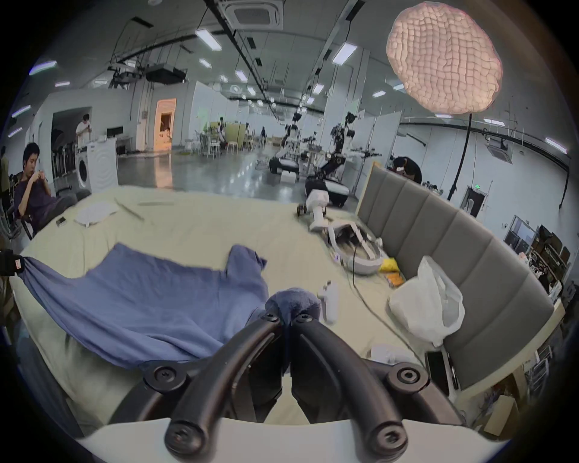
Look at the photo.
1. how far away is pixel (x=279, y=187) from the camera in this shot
I'd say 115.6 inches.
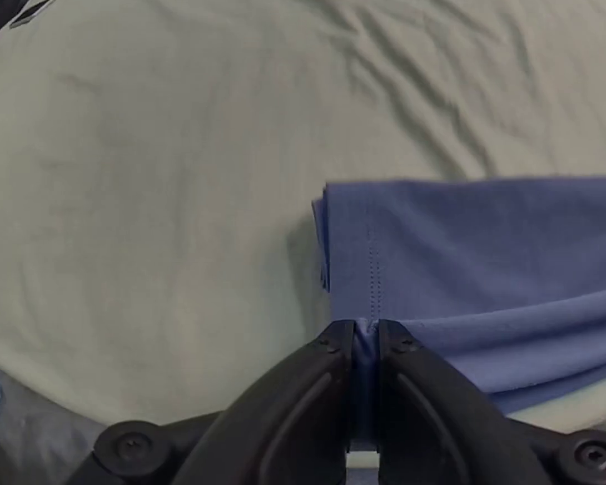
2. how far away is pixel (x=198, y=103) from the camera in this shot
I'd say 8.0 inches.
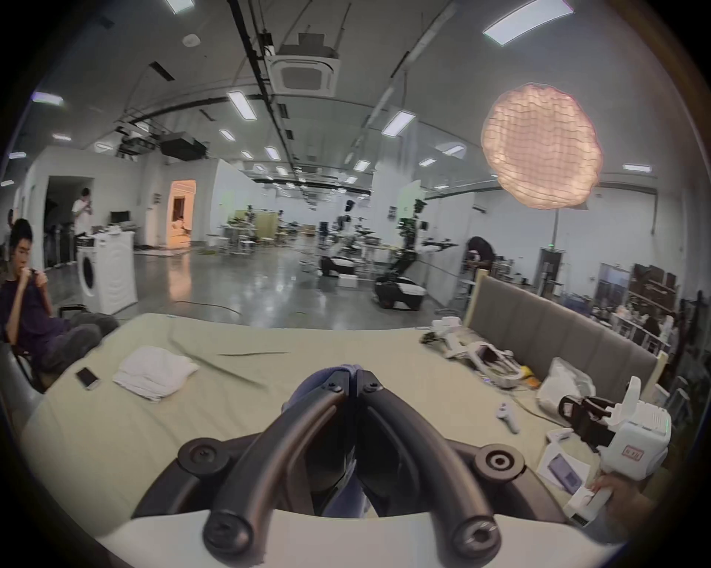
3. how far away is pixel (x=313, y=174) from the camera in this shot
I'd say 267.6 inches.
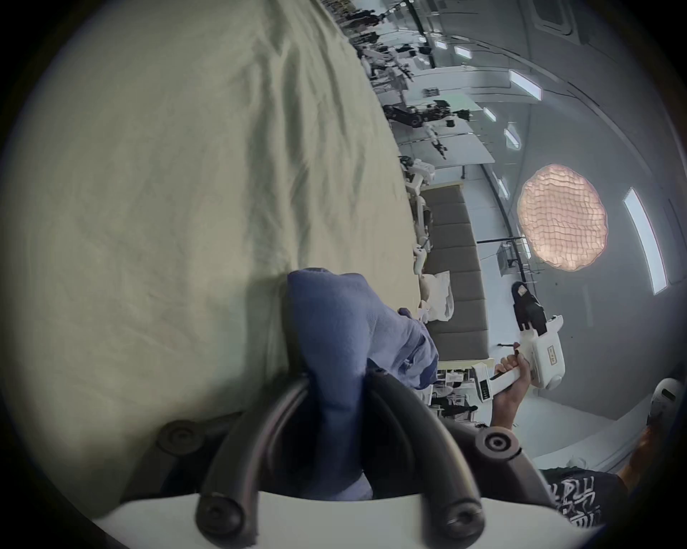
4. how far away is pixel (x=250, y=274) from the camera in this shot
I'd say 3.2 inches.
